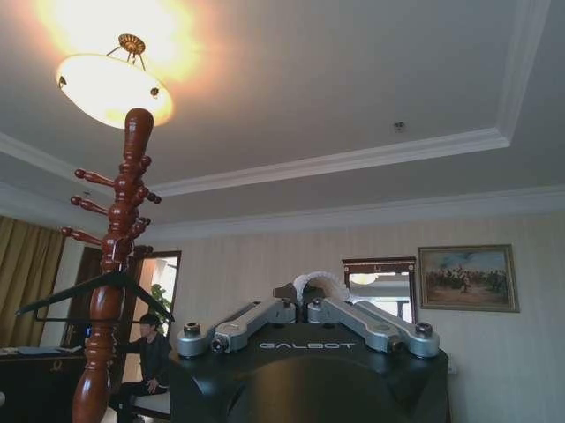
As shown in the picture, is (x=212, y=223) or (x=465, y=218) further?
(x=212, y=223)

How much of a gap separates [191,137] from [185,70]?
2.787 feet

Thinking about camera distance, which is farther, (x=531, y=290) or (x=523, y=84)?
(x=531, y=290)

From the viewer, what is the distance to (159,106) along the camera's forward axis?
185.9 cm

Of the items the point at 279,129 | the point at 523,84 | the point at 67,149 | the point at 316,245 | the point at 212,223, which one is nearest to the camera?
the point at 523,84

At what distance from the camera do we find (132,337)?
4981 millimetres

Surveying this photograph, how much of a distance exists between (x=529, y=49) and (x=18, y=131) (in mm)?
3734

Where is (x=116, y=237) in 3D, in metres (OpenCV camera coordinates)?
(-0.462, 0.068, 0.984)

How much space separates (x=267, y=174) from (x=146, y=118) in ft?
7.532

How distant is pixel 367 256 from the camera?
12.271 feet

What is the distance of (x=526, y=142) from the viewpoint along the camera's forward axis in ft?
8.113

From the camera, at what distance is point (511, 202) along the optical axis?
328.9 centimetres

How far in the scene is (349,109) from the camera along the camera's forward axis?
2427 mm

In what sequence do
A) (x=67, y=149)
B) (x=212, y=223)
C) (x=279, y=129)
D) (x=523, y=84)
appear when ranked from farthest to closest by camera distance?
1. (x=212, y=223)
2. (x=67, y=149)
3. (x=279, y=129)
4. (x=523, y=84)

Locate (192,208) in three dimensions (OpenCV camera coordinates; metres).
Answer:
(-1.076, -0.068, 4.300)

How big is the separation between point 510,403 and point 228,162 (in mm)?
3214

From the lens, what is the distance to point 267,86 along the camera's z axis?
2245mm

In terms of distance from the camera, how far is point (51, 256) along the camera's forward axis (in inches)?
193.48

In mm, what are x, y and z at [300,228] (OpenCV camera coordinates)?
(268, 181, 4207)

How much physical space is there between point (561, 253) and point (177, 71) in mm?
3461

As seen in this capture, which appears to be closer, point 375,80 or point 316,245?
point 375,80

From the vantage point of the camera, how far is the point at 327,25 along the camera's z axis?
5.792ft

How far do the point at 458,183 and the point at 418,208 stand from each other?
54.1 centimetres
